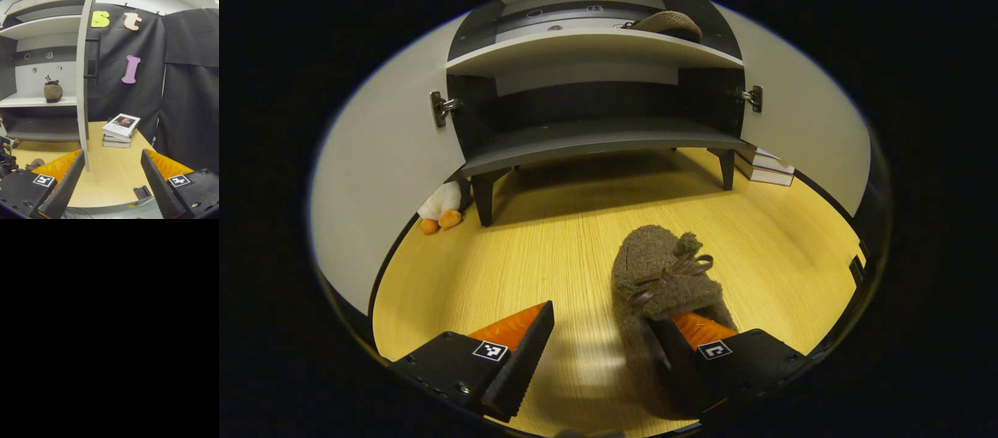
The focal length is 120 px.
The real-world distance between the cabinet near (x=39, y=101) and the spot at pixel (x=154, y=102) is approximately 110 centimetres.
From the lens, the cabinet near (x=39, y=101) is about 49 centimetres away.
For the spot at pixel (x=16, y=139) versus the spot at pixel (x=79, y=72), closer to the camera is the spot at pixel (x=79, y=72).
The spot at pixel (x=192, y=156) sits 77 centimetres from the camera.
